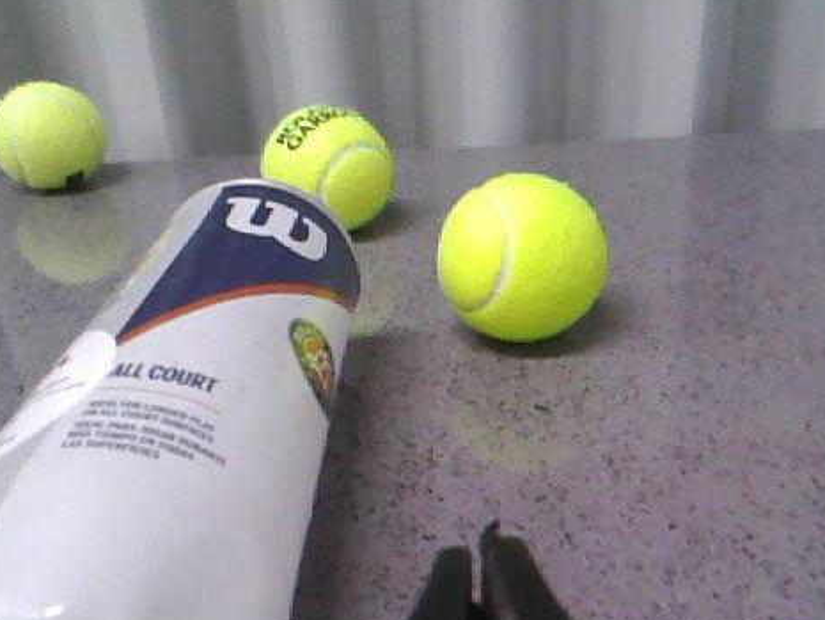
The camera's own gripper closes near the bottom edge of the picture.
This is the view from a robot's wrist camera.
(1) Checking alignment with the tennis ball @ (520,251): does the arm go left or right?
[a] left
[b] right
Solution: b
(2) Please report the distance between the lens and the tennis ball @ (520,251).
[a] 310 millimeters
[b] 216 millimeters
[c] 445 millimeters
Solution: a
